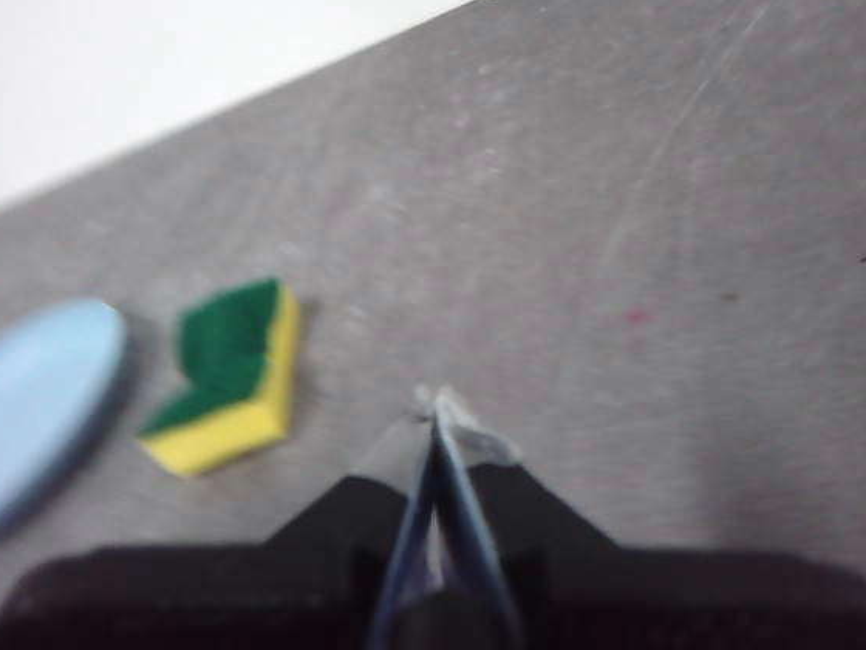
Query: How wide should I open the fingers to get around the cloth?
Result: 6.4 cm or so.
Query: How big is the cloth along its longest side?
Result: About 11.0 cm.
